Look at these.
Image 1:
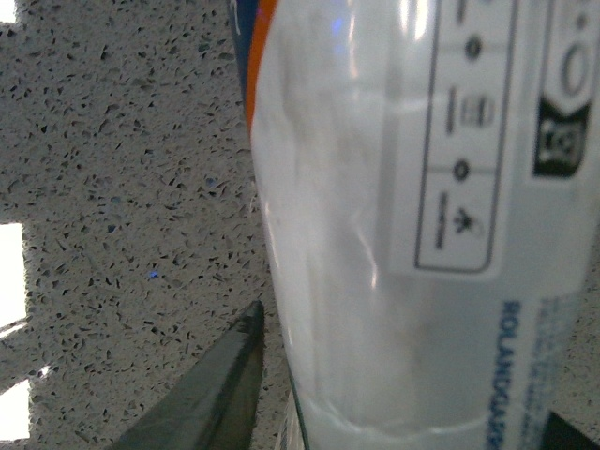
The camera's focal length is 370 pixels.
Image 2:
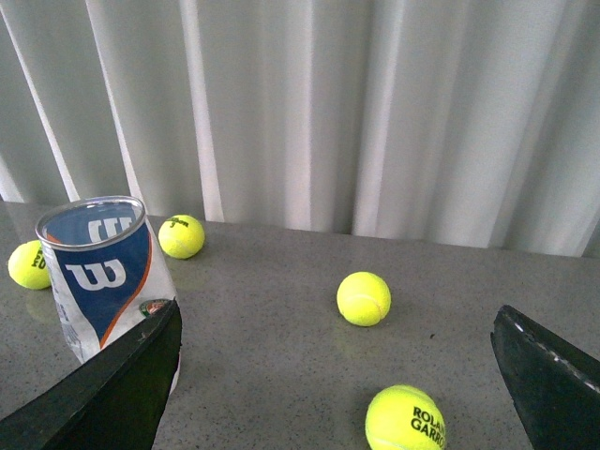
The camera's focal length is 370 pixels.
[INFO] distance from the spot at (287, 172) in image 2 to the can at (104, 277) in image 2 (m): 0.417
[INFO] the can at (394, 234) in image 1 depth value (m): 0.055
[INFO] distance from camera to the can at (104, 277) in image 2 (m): 0.272
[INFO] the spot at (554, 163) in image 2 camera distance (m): 0.596
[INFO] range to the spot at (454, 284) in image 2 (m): 0.560
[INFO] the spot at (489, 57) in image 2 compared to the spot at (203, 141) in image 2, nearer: spot at (489, 57) in image 2
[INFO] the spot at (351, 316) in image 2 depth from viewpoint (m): 0.460
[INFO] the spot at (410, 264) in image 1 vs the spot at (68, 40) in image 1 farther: spot at (68, 40) in image 1
